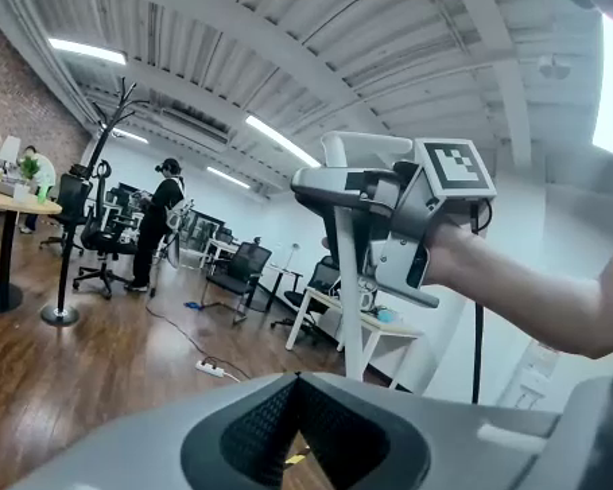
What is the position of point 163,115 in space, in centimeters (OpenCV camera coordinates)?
(-259.0, -253.0, 305.6)

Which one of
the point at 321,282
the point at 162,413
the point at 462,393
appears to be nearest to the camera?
the point at 162,413

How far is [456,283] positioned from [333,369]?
87.83 inches

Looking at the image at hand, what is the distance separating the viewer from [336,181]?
0.661 feet

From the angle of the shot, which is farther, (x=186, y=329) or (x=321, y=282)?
(x=321, y=282)

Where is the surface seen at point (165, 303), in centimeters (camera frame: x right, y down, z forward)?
(-161.1, 63.2, 195.4)

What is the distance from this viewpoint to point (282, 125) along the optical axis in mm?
3337

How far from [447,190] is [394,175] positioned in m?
0.051

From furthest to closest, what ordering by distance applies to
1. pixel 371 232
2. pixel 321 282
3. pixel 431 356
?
pixel 321 282
pixel 431 356
pixel 371 232

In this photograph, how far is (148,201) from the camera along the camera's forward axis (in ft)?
6.106

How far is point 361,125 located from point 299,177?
2557 mm

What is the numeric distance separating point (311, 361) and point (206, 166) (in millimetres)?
5064

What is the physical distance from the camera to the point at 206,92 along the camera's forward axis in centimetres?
270.8

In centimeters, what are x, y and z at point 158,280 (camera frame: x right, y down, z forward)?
(-218.3, 47.5, 255.2)

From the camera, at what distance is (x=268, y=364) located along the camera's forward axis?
1.634 m

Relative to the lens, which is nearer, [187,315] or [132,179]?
[187,315]

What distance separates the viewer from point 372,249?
0.188m

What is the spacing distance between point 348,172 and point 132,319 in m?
2.062

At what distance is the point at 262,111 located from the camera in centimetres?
306.0

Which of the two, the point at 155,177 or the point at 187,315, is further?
the point at 155,177

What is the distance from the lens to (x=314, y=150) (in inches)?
148.84

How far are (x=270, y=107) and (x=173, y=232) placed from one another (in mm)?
2373

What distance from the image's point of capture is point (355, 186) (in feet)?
0.637
